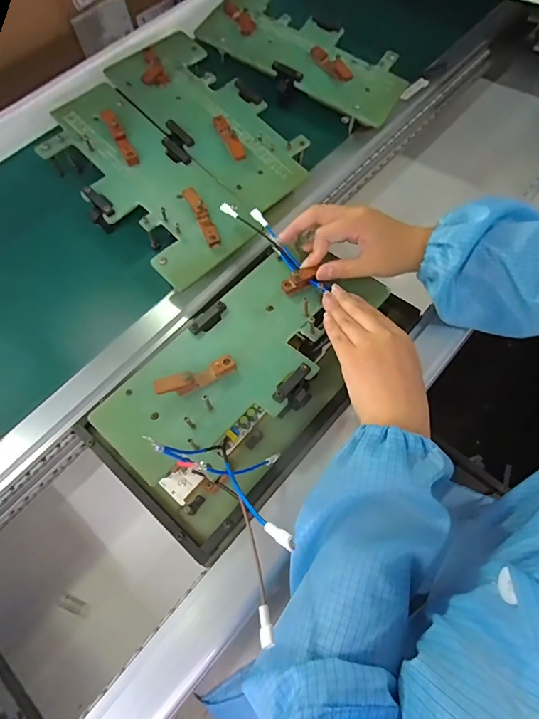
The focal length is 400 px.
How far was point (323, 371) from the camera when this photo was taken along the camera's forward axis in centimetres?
40.3

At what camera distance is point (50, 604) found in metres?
0.427

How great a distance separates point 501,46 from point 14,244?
781 mm

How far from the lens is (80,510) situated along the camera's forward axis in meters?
0.482

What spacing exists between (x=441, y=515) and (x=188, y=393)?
0.771ft

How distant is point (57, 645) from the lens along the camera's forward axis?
40.6 cm

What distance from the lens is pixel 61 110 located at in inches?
20.91

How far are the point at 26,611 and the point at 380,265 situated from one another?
1.722 feet

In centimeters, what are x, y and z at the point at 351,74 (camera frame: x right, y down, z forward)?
(11.1, -37.8, 55.5)

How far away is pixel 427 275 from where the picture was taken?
0.402 m

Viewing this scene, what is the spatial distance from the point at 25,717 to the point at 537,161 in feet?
3.403

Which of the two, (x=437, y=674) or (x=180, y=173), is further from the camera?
(x=180, y=173)

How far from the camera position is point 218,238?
1.515 feet

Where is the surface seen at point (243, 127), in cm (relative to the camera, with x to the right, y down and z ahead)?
(-3.2, -29.7, 53.5)

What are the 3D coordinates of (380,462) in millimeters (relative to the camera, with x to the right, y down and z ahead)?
(75, 70, 261)

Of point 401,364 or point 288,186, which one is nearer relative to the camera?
point 401,364

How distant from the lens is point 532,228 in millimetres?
360

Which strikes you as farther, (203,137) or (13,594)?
(203,137)

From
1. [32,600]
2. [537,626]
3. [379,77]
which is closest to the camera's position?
[537,626]

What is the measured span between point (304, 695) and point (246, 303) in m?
0.331

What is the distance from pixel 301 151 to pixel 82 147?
269 millimetres

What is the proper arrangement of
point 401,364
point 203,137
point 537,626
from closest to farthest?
point 537,626, point 401,364, point 203,137

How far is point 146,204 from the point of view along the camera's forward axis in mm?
487
